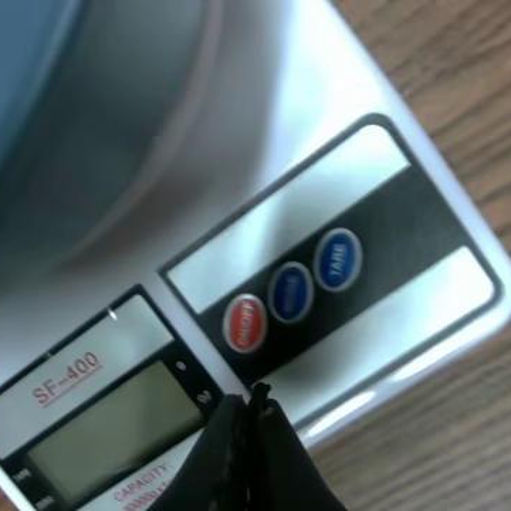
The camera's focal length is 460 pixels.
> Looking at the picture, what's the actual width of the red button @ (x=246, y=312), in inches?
0.4 inches
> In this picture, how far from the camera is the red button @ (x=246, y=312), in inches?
4.6 inches
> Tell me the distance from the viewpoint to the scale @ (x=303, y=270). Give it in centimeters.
11.5 centimeters
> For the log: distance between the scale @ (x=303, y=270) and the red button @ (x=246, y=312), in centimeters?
1.8 centimeters
